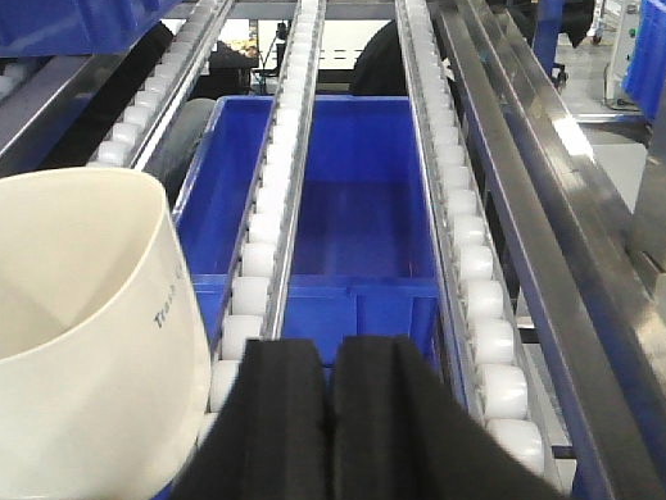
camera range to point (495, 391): 14 inches
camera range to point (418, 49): 29 inches
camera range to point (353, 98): 40 inches
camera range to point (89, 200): 13 inches
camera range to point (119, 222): 13 inches
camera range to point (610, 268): 14 inches
